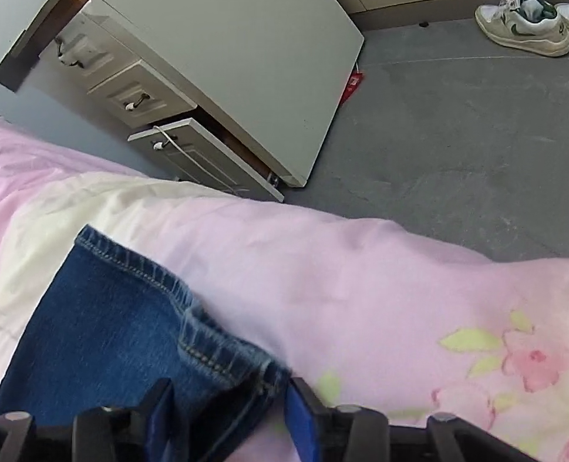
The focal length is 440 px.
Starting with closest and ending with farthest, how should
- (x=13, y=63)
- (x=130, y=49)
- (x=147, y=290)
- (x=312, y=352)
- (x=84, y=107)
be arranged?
(x=312, y=352) → (x=147, y=290) → (x=130, y=49) → (x=13, y=63) → (x=84, y=107)

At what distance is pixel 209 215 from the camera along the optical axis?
0.933 feet

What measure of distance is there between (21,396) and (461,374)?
0.228 metres

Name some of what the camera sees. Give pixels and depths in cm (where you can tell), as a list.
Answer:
- cuffs (202, 323)
- nightstand (213, 36): 88.0 cm

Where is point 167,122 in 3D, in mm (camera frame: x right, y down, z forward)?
(-279, -270, 1017)

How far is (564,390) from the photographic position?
0.100m

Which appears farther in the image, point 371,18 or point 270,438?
point 371,18

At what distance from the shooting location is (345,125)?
1.139m

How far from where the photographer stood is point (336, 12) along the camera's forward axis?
1175mm

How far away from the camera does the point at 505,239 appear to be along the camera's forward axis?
0.727m

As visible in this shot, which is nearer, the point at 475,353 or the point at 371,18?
the point at 475,353

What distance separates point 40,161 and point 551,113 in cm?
93.1

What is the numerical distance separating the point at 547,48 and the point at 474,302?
996 mm

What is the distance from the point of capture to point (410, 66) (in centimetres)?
110.9

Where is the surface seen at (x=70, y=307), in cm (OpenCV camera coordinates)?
(-11.6, 4.0, 21.4)

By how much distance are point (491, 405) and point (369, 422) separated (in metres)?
0.044

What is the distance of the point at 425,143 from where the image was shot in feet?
3.113

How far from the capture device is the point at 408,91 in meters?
1.064
